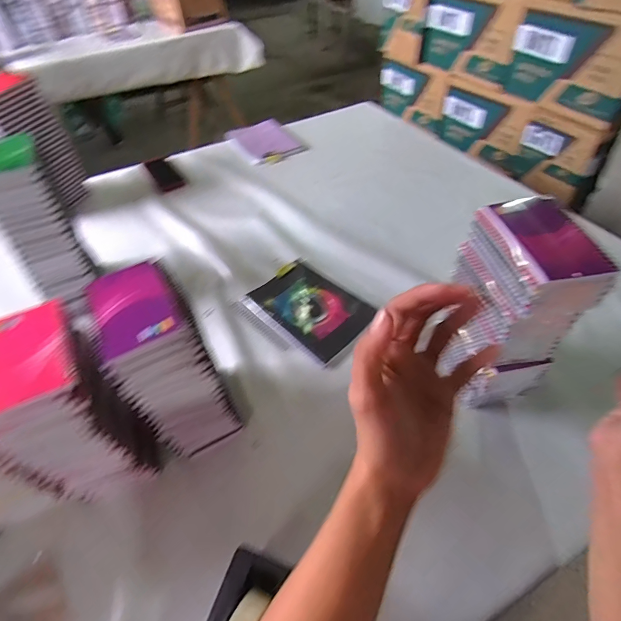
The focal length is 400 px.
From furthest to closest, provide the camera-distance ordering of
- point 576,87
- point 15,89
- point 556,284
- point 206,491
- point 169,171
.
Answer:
point 576,87, point 169,171, point 15,89, point 206,491, point 556,284

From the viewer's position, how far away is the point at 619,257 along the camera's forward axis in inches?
28.98

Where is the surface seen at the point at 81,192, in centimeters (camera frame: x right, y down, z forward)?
(-56.3, -29.1, 98.2)

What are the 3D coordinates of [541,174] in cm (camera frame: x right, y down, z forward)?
(84.3, -49.6, 146.2)

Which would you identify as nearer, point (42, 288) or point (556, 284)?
point (556, 284)

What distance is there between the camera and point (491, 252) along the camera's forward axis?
17.46 inches

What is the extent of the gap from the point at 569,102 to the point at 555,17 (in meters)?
0.247

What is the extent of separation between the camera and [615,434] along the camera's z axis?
1.324ft

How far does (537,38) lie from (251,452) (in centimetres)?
144.5

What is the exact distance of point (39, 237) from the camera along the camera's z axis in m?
0.635

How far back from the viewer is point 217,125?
7.123 feet

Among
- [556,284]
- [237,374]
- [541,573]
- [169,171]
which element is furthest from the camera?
[169,171]

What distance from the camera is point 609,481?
390 millimetres

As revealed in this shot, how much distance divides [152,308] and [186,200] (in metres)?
0.588

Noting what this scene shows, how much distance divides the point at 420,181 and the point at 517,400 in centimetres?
73.6

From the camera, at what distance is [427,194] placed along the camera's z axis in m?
1.114

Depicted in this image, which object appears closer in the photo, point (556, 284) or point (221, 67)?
point (556, 284)

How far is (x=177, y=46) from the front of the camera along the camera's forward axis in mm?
1948

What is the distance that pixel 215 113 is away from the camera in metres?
2.163

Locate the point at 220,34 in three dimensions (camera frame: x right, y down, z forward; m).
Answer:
(-0.435, -1.329, 1.923)

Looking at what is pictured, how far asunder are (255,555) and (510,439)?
36.9 cm

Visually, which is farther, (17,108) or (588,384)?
(17,108)

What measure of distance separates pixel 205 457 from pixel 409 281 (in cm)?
46.9
